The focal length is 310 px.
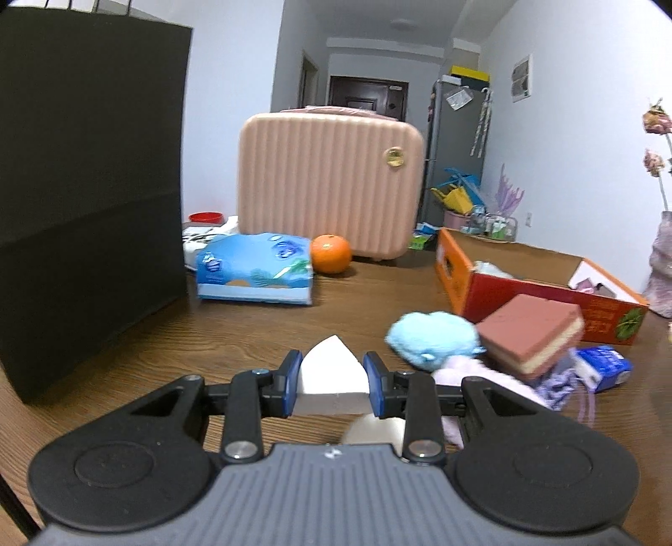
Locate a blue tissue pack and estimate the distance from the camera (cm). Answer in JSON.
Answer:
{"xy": [256, 269], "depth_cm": 33.8}

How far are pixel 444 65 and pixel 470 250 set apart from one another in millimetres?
4133

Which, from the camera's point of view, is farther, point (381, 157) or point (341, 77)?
point (341, 77)

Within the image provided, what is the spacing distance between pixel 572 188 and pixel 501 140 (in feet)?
4.116

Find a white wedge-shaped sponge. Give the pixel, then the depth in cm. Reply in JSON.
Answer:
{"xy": [332, 374], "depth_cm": 13.5}

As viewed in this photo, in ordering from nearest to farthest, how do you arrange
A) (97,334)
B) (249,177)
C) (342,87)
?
(97,334) < (249,177) < (342,87)

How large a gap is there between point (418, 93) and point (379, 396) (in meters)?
4.921

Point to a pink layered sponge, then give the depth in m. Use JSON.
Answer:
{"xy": [529, 332], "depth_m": 0.222}

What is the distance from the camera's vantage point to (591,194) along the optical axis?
40.13 inches

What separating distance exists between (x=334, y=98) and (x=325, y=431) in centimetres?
493.5

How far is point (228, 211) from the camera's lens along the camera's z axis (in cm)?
278.3

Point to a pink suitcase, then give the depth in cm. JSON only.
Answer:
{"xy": [328, 185], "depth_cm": 47.7}

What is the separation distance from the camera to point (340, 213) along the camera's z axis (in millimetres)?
492

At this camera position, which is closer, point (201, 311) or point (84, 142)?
point (84, 142)

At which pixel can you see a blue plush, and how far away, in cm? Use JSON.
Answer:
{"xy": [433, 338], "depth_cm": 26.2}

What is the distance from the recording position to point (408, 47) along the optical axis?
3.461m

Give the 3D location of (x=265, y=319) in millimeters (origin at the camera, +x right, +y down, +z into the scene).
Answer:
(-74, 41, 330)

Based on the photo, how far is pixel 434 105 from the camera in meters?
2.601

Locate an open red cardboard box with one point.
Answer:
(542, 290)

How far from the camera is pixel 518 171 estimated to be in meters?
1.872

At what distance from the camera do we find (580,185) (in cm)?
110.9

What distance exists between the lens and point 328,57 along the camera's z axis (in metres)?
3.847

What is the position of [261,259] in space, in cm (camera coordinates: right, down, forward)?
(-8.2, -2.5, 34.9)
